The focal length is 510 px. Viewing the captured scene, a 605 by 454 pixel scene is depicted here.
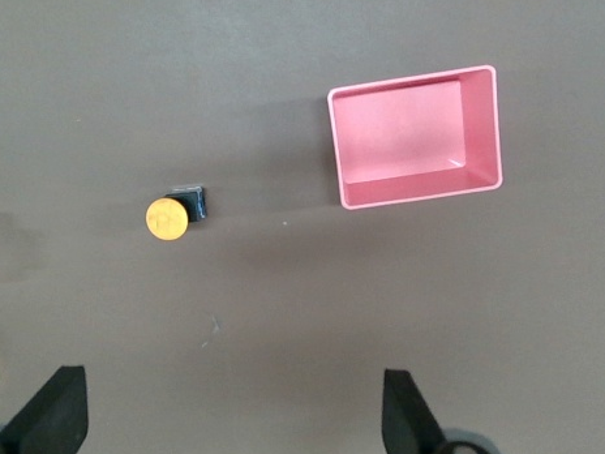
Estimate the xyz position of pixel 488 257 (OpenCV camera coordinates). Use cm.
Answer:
(19.7, 3.2, 55.2)

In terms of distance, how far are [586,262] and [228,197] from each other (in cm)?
38.7

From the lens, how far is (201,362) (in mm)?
580

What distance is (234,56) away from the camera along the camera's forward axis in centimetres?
48.9

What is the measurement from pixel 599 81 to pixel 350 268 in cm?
31.0

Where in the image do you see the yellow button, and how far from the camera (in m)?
(167, 217), 0.449 m

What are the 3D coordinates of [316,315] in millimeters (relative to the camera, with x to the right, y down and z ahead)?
(14, 97, 566)

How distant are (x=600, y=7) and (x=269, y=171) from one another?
1.171 feet

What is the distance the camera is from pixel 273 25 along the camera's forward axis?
1.582 ft

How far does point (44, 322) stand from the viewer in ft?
1.849

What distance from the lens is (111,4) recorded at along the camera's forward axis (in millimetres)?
473

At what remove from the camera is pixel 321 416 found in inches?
23.70

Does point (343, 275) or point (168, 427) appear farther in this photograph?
point (168, 427)

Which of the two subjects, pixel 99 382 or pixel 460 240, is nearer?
pixel 460 240

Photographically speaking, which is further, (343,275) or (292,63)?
(343,275)

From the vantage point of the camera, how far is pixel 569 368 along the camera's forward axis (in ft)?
1.936

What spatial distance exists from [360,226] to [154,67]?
0.267m

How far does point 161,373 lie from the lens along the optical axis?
583 millimetres

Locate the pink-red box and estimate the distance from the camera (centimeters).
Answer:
(420,188), 48.2 centimeters
